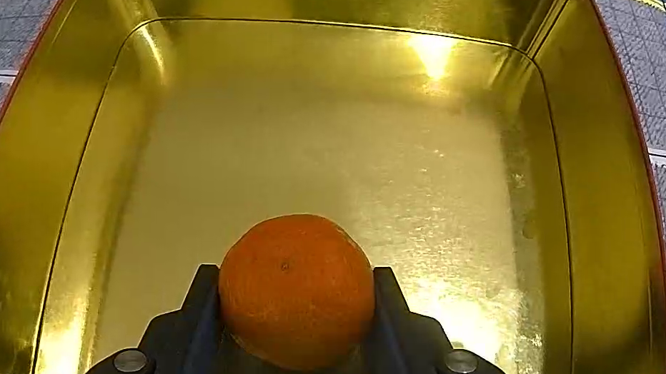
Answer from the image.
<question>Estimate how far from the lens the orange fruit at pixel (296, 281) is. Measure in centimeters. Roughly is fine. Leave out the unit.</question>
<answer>10</answer>
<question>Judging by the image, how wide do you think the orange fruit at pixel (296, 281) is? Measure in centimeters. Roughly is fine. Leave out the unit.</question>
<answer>4</answer>
